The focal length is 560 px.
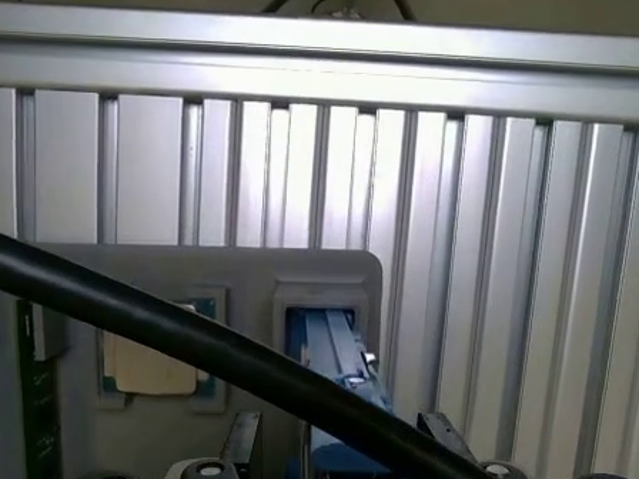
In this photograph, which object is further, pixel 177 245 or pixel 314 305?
pixel 177 245

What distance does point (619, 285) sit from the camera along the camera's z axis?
0.878 ft

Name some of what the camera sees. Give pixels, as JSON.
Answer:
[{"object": "holder", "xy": [127, 277]}, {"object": "chip", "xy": [157, 362]}, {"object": "black cable", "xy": [127, 318]}]

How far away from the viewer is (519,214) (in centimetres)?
26.5

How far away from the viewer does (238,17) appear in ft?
0.845

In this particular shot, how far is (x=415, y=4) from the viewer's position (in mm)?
1107

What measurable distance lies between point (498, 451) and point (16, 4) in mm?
309

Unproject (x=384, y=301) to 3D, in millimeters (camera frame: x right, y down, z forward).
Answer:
(31, 30, 267)

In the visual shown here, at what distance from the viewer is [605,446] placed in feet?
0.894

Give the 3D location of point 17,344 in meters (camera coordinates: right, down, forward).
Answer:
(-0.128, 0.044, 0.230)

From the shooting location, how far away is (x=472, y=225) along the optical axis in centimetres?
26.6

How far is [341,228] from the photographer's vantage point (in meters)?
0.264

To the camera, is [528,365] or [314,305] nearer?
[314,305]

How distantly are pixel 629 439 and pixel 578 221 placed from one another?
4.38 inches

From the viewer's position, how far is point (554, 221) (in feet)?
0.873

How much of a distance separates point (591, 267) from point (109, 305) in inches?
9.95

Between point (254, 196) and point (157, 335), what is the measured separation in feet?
0.650
